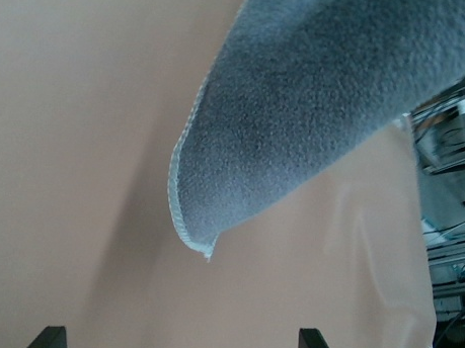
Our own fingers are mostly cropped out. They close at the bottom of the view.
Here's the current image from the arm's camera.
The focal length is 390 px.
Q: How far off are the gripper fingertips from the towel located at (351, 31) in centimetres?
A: Approximately 14.8 cm.
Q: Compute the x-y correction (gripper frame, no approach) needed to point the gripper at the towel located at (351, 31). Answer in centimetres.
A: Right 7.2 cm, then up 12.9 cm.
